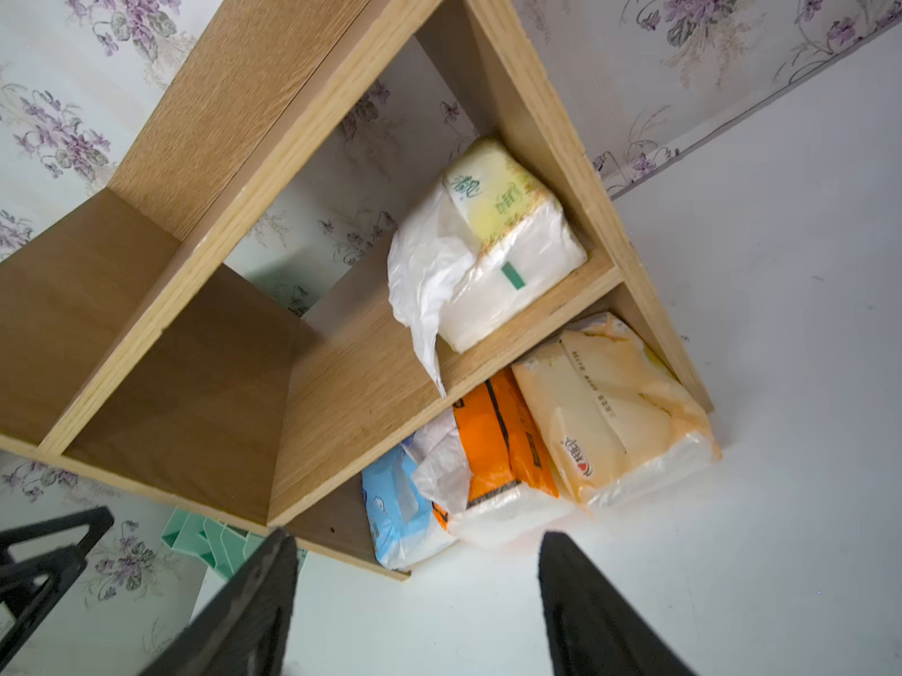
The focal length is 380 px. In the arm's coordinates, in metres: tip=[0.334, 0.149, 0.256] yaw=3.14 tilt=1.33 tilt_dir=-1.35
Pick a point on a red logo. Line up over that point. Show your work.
Red logo: pixel (579, 460)
Where the gripper would land: (689, 666)
Offset right in the image ≈ -0.008 m
Offset up in the image ≈ 0.102 m
Image right, in the arm's axes = (cos(yaw), sin(yaw)) = (cos(3.14), sin(3.14)) = (-1.000, 0.002)
Image up, in the arm's axes = (-sin(yaw), cos(yaw)) = (-0.002, -1.000)
Move = offset right × image right + offset up × image up = -0.008 × (-1.000, 0.002) + 0.102 × (-0.002, -1.000) = (0.008, -0.102) m
New position = tip + move = (0.334, 0.149) + (0.008, -0.102) = (0.342, 0.047) m
Distance to move = √(0.008² + (-0.102)²) = 0.102 m
Already lined up (within 0.02 m)? 0.102 ≥ 0.02, so no
